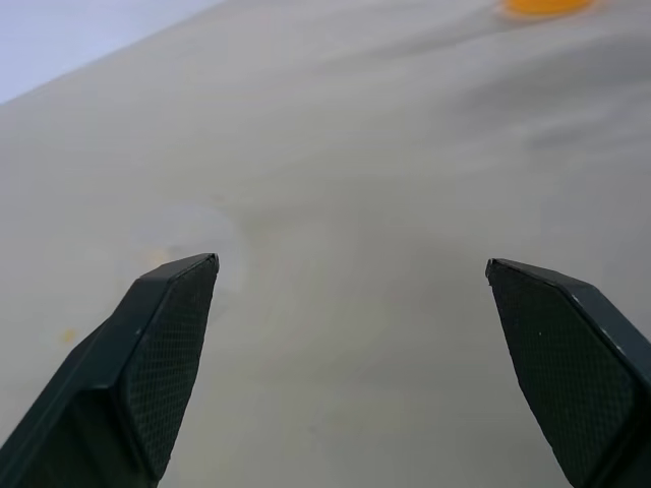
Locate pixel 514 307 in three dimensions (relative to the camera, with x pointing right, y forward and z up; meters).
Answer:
(0.043, 0.090, -0.014)

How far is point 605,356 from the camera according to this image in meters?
0.061

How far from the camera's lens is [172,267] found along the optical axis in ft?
0.280

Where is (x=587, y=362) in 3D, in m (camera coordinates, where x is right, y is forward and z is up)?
(0.043, 0.065, -0.019)

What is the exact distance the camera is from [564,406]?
7.0 centimetres

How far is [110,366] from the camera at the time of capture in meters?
0.057

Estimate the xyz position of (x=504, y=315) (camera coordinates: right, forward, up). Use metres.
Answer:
(0.043, 0.095, -0.017)

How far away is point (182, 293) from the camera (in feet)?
0.253

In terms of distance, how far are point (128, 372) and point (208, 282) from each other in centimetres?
3.9

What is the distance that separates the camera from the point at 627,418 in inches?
2.27

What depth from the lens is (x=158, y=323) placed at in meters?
0.066

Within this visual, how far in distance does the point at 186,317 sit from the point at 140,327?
0.62 inches

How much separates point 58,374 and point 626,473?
85mm

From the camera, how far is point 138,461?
0.063 meters

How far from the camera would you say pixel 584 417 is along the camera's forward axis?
65 millimetres

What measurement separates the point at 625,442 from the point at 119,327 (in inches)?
3.13
